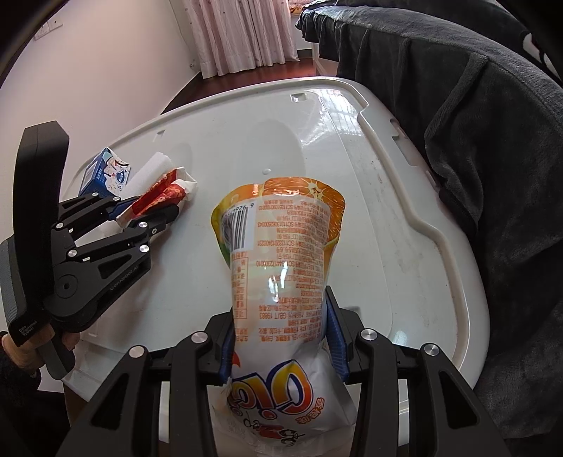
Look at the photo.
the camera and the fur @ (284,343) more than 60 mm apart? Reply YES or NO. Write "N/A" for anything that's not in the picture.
N/A
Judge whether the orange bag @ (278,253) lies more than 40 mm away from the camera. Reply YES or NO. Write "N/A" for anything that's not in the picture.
YES
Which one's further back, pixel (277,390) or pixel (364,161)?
pixel (364,161)
